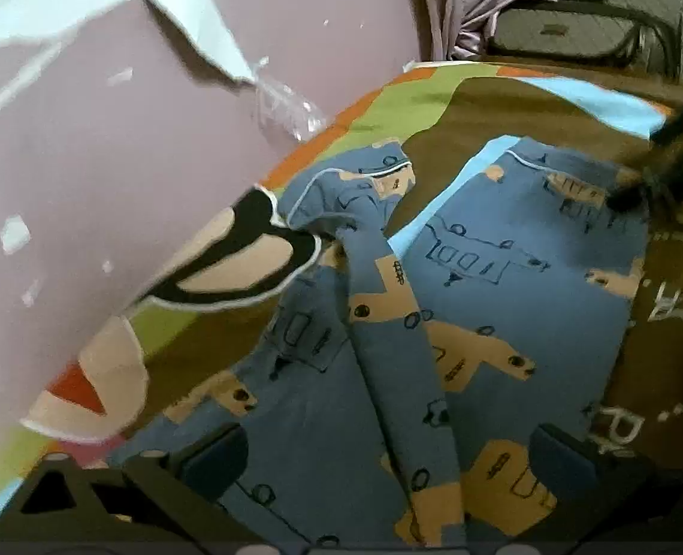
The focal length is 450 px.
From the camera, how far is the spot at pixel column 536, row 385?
It's about 20.8 cm away.
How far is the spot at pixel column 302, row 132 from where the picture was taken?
I'd say 48.7 cm.
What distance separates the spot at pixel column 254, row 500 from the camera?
Close to 19.7 cm.
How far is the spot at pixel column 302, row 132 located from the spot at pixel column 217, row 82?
roughly 11.4 cm
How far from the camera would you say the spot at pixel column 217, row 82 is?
Somewhere near 42.7 cm.
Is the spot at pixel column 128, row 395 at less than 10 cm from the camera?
No.
